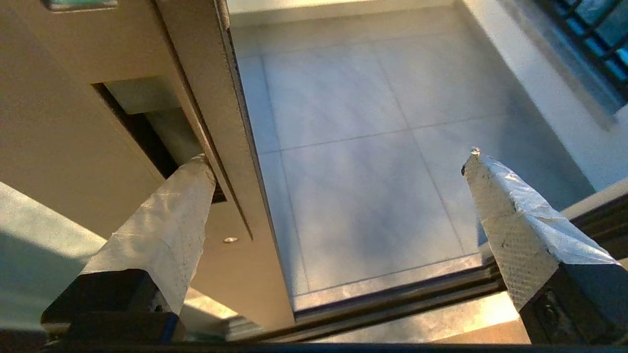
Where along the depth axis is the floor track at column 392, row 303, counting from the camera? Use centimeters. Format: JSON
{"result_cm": 110.2}
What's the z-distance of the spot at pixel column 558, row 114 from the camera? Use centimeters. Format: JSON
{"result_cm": 139.7}
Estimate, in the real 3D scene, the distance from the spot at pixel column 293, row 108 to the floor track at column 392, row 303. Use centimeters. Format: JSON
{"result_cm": 93.2}
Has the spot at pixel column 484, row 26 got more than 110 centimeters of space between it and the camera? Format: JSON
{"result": true}
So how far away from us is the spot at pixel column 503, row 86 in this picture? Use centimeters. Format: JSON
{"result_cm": 161.1}
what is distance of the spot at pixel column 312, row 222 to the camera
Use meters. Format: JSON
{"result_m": 1.244}
